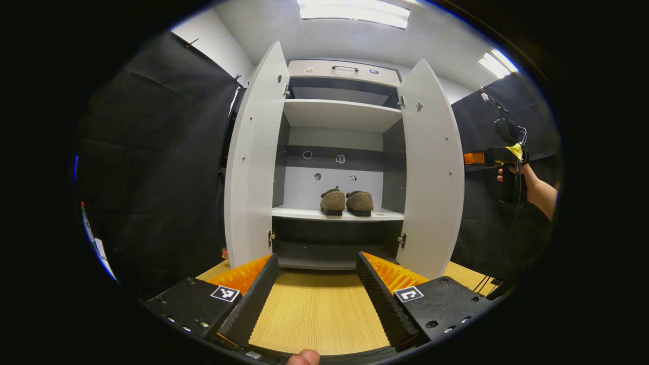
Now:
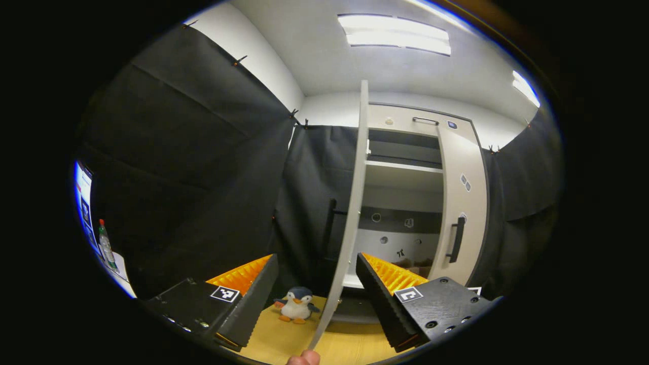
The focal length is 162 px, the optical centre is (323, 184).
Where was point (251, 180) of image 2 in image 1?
[196, 138]
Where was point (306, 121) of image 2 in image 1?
[248, 84]
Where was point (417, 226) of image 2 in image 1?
[348, 162]
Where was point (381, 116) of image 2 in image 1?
[303, 67]
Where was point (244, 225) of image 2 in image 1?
[193, 181]
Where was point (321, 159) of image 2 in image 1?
hidden
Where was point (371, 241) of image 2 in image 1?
[305, 178]
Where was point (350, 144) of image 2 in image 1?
hidden
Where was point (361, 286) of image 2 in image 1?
[287, 211]
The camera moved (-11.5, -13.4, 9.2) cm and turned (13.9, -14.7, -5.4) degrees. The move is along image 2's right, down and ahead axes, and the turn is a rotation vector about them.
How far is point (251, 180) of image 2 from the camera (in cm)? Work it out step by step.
Same point in image 1: (196, 138)
Lens distortion: too large to triangulate
Estimated depth ≈ 79.7 cm
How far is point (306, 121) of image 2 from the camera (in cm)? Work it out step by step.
Same point in image 1: (248, 84)
Lens distortion: too large to triangulate
Estimated depth ≈ 124.1 cm
